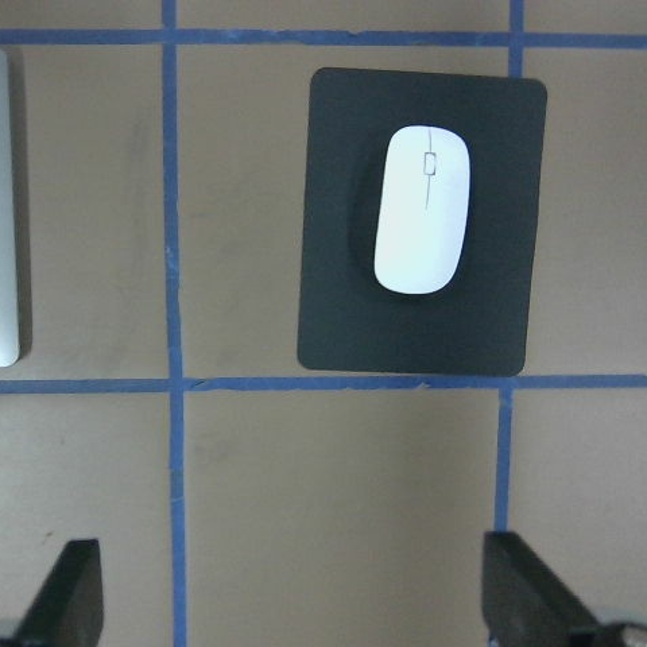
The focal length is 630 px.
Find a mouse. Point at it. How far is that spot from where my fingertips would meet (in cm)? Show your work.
Where the fingertips would meet: pixel (287, 549), depth ≈ 16.0 cm
Mouse: pixel (425, 175), depth ≈ 41.6 cm
Forward = object depth - fingertip depth = 41.6 - 16.0 = 25.6 cm
Right of the fingertips ≈ 11.0 cm
Down from the fingertips ≈ -15.6 cm
Distance = √(forward² + right² + down²) = √(25.6² + 11.0² + (-15.6)²) = 31.9 cm
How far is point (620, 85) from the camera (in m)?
0.432
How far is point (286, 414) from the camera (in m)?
0.449
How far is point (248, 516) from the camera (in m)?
0.456
